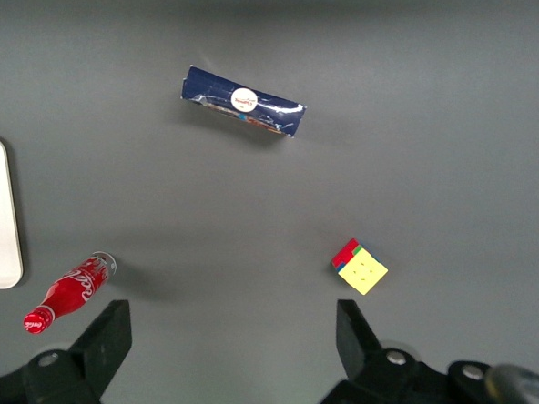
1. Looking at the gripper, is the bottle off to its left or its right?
Left.
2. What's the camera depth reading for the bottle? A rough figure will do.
0.48 m.
